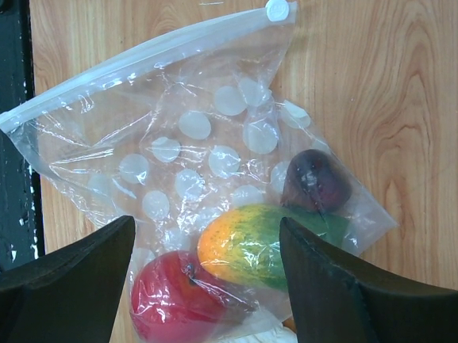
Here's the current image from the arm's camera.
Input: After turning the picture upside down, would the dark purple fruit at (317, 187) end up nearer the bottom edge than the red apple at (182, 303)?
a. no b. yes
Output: b
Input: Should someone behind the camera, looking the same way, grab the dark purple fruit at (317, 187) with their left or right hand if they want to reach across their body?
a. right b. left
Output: b
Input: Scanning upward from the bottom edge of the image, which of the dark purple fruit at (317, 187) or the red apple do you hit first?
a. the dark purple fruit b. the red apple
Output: b
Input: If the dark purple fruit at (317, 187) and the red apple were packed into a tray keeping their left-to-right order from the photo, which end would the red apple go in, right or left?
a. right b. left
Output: b
